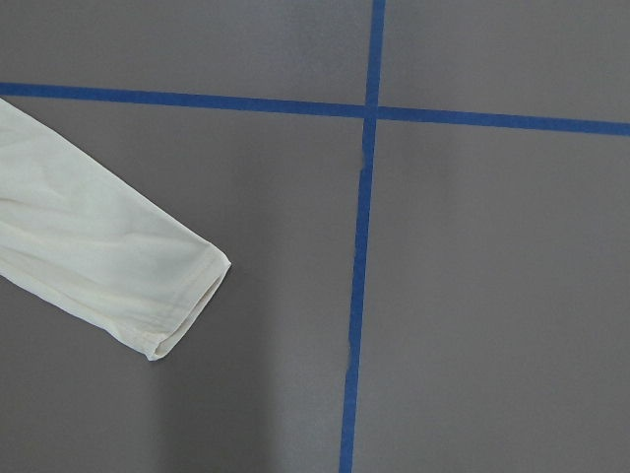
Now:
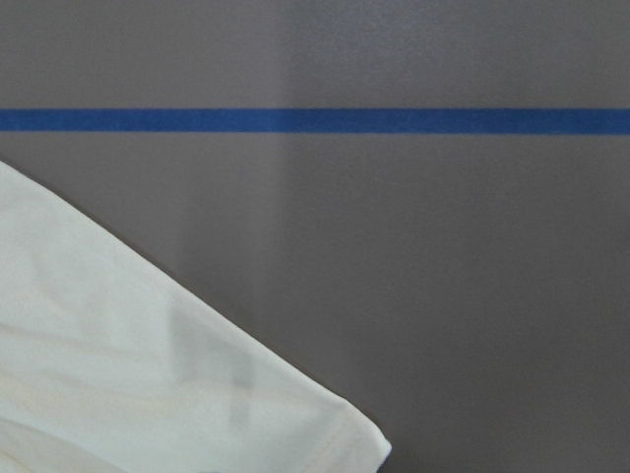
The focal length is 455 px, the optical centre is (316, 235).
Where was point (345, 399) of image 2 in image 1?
[209, 242]
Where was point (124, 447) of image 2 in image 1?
[93, 267]
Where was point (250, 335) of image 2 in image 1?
[163, 210]
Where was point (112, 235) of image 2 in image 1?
[88, 156]
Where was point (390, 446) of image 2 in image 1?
[230, 263]
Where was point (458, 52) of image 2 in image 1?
[274, 71]
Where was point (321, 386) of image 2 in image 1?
[198, 236]
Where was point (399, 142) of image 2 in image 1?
[243, 114]
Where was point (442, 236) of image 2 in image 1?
[262, 163]
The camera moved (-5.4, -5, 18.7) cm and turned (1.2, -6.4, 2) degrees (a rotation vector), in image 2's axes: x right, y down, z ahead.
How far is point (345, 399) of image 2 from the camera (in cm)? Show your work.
In image 1: (209, 242)
Lens distortion: small
With the camera's turn undone = (209, 242) rotated by (-1.2, 6.4, -2) degrees = (262, 254)
Shift in y = 254 - 399 = -145 px
Pixels from centre = 254 - 235 = 19 px
Depth = (focal length * move down - pixels from centre * move ahead) / shift = (455 * (-5) - 19 * 18.7) / (-145) = (-2275 - 355.3) / (-145) = -2630.3 / (-145) = 18.1 cm
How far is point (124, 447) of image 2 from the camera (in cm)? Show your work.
In image 1: (93, 267)
Lens distortion: small
With the camera's turn undone = (93, 267) rotated by (-1.2, 6.4, -2) degrees = (154, 281)
Shift in y = 281 - 447 = -166 px
Pixels from centre = 281 - 235 = 46 px
Depth = (focal length * move down - pixels from centre * move ahead) / shift = (455 * (-5) - 46 * 18.7) / (-166) = (-2275 - 860.2) / (-166) = -3135.2 / (-166) = 18.9 cm
